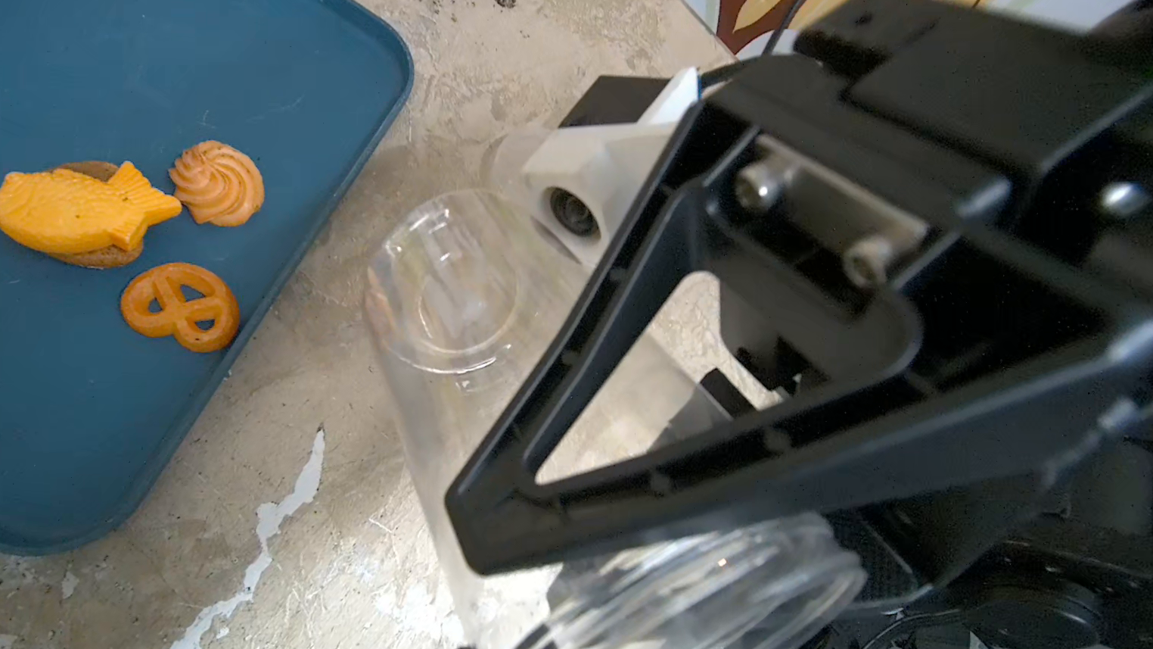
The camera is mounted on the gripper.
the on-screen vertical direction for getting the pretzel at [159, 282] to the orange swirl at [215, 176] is up
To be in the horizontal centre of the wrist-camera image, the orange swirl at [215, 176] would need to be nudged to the right.
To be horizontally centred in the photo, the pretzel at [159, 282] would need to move right.
